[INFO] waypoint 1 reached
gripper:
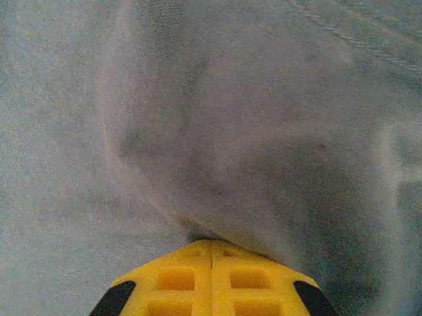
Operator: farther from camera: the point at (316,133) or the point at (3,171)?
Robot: point at (3,171)
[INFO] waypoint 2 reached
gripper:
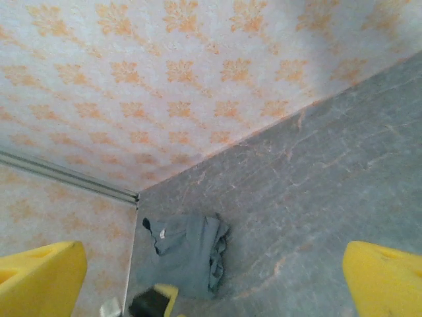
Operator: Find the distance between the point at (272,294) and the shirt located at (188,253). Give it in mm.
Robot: 175
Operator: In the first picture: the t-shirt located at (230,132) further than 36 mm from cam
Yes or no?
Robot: Yes
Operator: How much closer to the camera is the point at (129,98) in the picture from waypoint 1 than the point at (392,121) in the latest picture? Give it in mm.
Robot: 291
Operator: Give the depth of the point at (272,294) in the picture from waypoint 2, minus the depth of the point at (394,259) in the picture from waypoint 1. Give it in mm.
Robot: 322
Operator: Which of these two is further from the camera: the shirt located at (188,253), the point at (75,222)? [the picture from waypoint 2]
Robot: point at (75,222)
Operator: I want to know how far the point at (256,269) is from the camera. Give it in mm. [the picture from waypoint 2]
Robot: 441
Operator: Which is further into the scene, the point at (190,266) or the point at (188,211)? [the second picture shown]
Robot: point at (188,211)
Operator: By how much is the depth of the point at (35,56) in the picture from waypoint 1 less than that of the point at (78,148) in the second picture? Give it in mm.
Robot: 542
